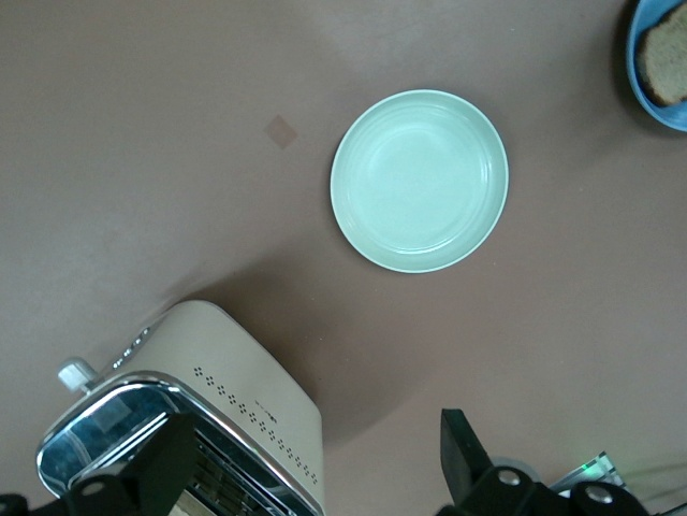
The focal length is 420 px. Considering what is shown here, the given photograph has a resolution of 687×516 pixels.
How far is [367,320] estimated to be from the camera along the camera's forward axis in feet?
1.720

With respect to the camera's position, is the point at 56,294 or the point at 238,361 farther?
the point at 56,294

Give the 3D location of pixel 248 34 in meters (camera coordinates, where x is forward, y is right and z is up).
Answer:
(0.422, -0.101, 0.232)

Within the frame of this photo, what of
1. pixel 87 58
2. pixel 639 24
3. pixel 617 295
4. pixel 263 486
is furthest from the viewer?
pixel 617 295

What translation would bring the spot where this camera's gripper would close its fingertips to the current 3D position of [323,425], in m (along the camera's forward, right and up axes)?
(0.397, -0.021, -0.157)

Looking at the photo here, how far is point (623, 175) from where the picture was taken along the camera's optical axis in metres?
0.504

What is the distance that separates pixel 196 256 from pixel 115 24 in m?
0.246

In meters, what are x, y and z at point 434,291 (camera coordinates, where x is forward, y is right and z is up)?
(0.522, 0.109, -0.037)

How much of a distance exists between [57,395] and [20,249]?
185mm

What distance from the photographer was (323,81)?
44.2cm

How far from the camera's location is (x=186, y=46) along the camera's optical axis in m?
0.420

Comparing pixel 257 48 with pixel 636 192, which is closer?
pixel 257 48

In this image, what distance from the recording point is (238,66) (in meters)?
0.429

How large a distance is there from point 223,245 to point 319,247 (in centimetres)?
11.0

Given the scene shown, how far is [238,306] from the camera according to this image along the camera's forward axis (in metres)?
0.502

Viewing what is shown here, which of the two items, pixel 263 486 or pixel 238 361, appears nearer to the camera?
pixel 263 486

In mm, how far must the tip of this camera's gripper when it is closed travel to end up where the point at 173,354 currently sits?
243

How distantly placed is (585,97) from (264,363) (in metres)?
0.477

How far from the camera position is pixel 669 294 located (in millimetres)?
557

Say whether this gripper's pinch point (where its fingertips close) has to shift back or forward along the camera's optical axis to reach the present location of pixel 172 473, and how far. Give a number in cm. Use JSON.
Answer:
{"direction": "back", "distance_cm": 3.5}

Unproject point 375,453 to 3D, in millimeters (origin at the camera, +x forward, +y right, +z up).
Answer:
(583, 40, -267)

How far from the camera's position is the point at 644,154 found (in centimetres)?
49.9

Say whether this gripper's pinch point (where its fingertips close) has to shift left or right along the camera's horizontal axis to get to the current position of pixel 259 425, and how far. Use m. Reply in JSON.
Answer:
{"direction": "left", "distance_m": 0.070}

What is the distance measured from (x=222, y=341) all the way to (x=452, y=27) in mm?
410

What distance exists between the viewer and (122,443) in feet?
1.089

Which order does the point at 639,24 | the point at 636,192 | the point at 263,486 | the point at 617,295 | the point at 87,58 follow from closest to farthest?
1. the point at 263,486
2. the point at 87,58
3. the point at 639,24
4. the point at 636,192
5. the point at 617,295

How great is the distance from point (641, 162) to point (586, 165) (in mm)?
71
